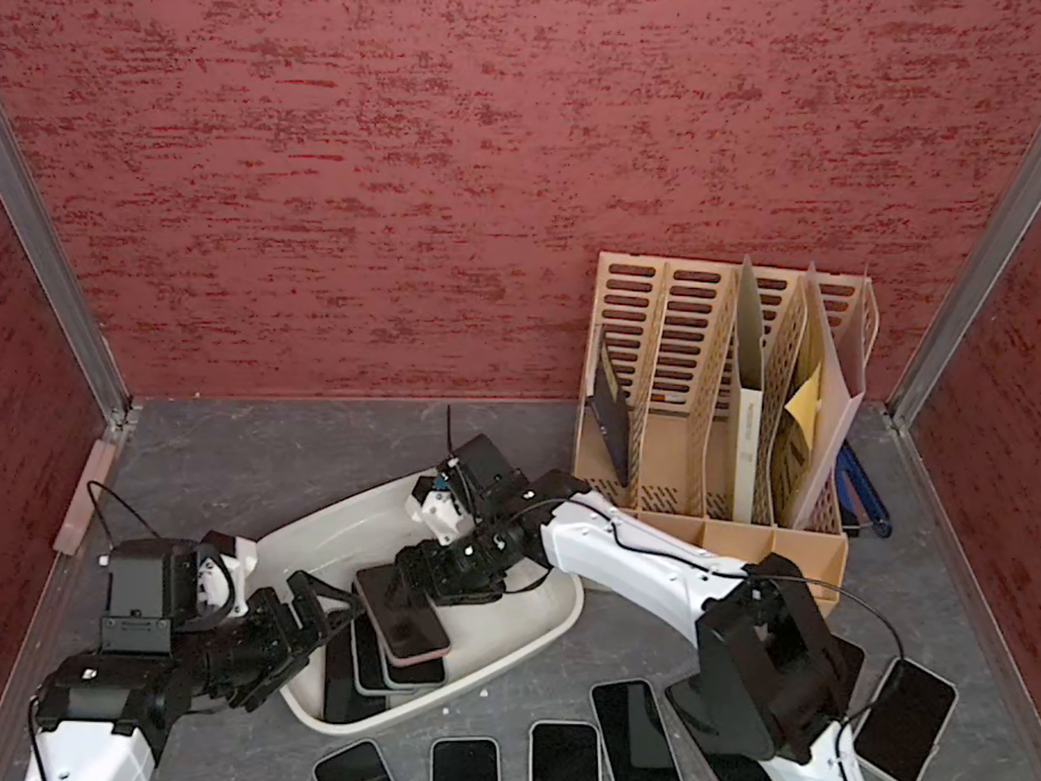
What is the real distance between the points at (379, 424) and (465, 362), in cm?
15.6
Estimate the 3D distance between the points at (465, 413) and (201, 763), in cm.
59.8
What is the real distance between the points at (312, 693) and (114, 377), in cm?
60.2
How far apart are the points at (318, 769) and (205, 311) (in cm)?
64.0
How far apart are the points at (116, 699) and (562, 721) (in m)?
0.532
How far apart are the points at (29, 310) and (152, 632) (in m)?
0.646
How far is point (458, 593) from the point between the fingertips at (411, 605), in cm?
10.5
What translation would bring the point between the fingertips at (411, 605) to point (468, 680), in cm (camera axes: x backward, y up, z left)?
7.2, -6.9, -6.6
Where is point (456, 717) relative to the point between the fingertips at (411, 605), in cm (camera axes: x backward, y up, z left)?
1.8, -12.4, -5.1
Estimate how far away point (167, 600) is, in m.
0.611
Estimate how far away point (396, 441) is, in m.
1.191
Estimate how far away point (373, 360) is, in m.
1.219
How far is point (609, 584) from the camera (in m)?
0.685
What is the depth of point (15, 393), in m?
1.012
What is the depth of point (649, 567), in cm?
63.8
